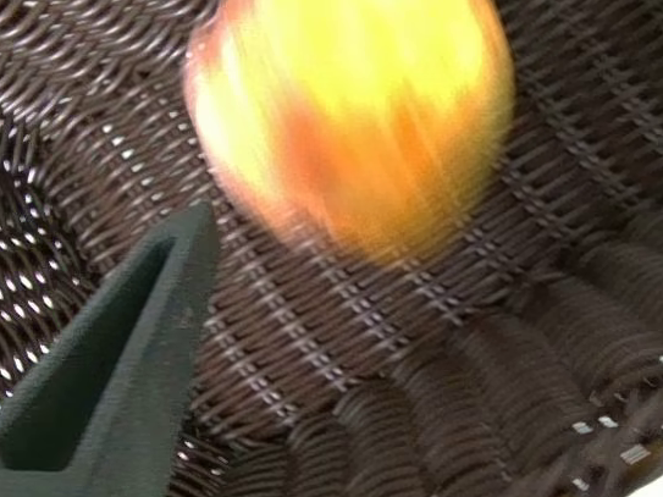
**Question:** What's the straight distance from point <307, 315> over to point <236, 412> (centimetres)?
**Answer:** 4.1 cm

**Question:** What's the straight distance from point <27, 47> over to point <155, 56> (centimetres)?
**Answer:** 4.0 cm

**Question:** What's the straight distance from point <425, 175> over to point <401, 415> (centimetres)?
**Answer:** 7.1 cm

**Question:** What distance separates point <307, 315> from the camera (centimetres)?
**Answer:** 27.2 cm

**Question:** Point <236, 412>: more than 20 cm from the lens or not?
**Answer:** Yes

**Question:** Point <126, 158> nearer to the lens than point <425, 175>?
**Answer:** No

**Question:** Please compare point <401, 415> and point <155, 56> and say which is nearer to the camera.
**Answer:** Point <401, 415>

**Question:** If I'm looking through this camera, how far away is point <27, 47> (centimetres)?
**Answer:** 26.2 cm

